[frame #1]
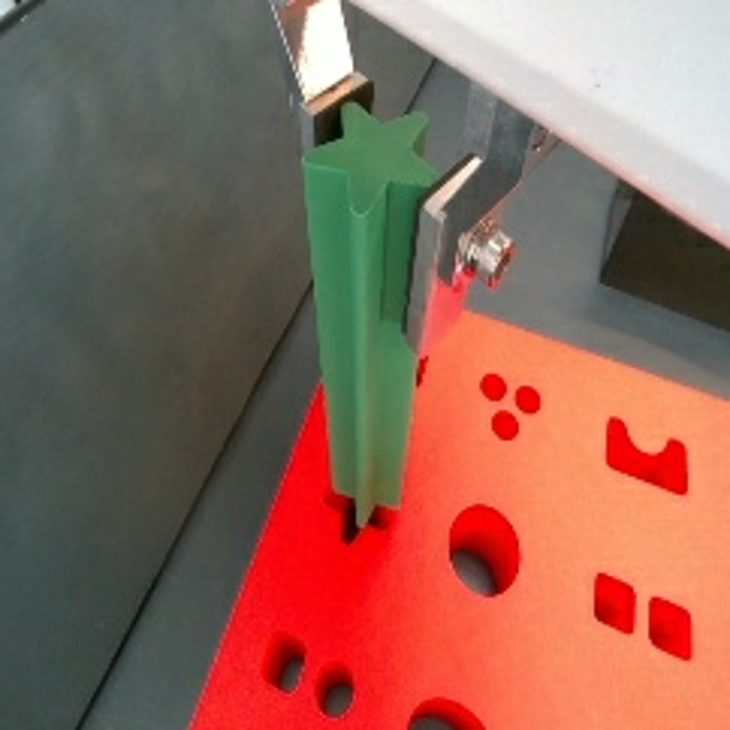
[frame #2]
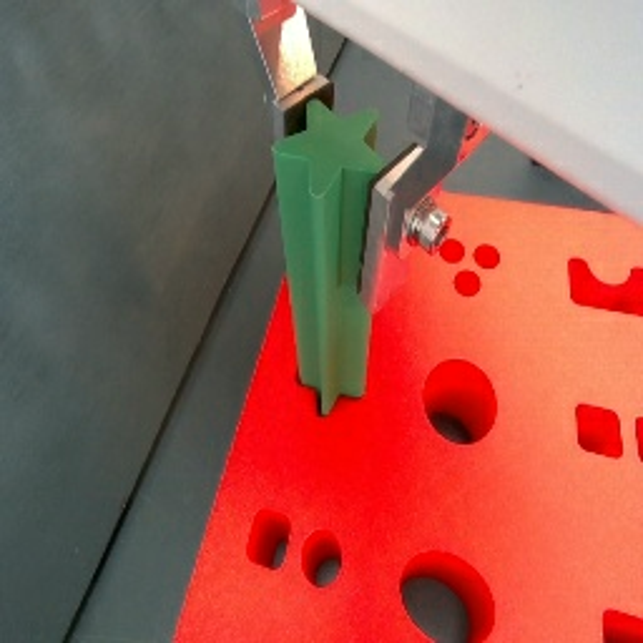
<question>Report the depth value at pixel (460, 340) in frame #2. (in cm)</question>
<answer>around 20.6 cm</answer>
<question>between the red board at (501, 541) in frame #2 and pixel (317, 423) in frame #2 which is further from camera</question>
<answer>pixel (317, 423) in frame #2</answer>
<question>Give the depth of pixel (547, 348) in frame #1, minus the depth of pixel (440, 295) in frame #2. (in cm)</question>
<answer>7.0 cm</answer>
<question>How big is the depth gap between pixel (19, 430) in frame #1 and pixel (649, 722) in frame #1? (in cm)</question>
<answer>around 3.1 cm</answer>
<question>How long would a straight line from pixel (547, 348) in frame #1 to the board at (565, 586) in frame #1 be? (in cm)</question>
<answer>around 10.9 cm</answer>
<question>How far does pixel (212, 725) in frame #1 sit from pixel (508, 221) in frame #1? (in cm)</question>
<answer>around 35.7 cm</answer>
